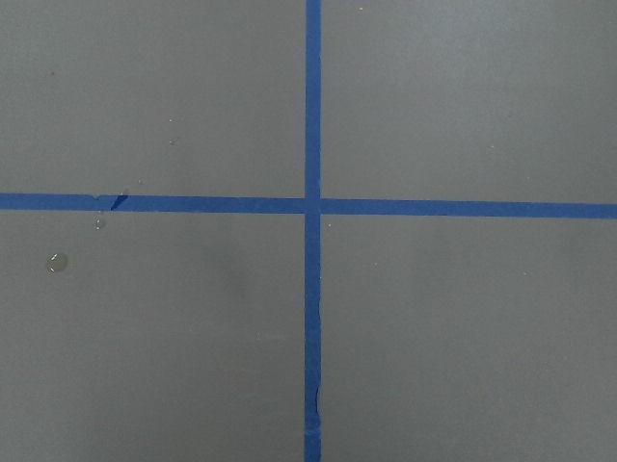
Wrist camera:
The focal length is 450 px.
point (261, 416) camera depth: 26.9 cm
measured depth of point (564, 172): 29.9 cm
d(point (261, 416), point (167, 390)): 5.9 cm
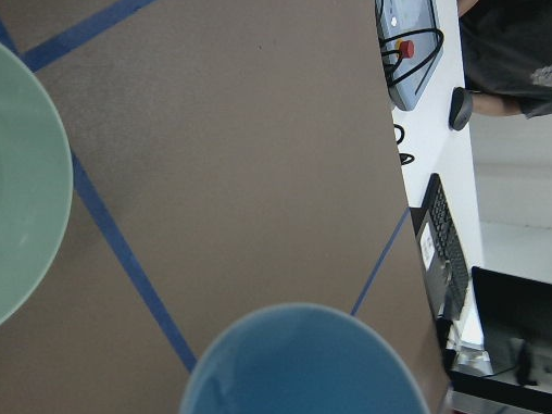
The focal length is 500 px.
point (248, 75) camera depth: 38.5 cm
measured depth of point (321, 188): 45.9 cm
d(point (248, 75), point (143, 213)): 14.5 cm
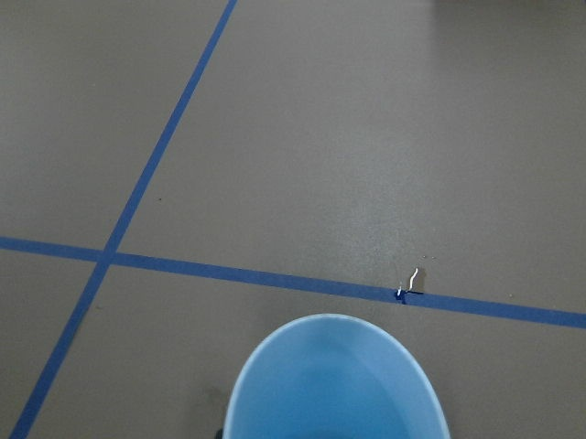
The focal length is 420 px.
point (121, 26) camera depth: 48.1 cm
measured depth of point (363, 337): 16.1 cm
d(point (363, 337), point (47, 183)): 30.7 cm
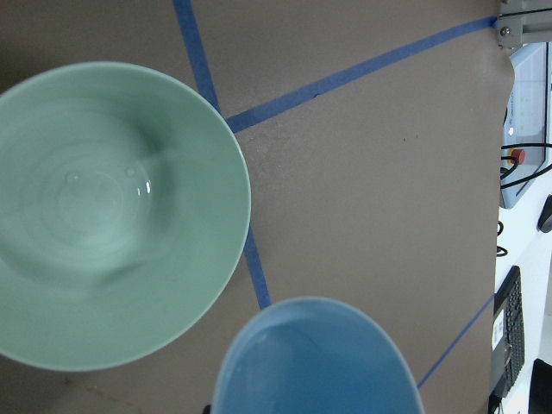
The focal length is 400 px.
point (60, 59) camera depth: 16.8 cm
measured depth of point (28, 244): 16.8 cm
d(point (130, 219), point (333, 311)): 10.7 cm
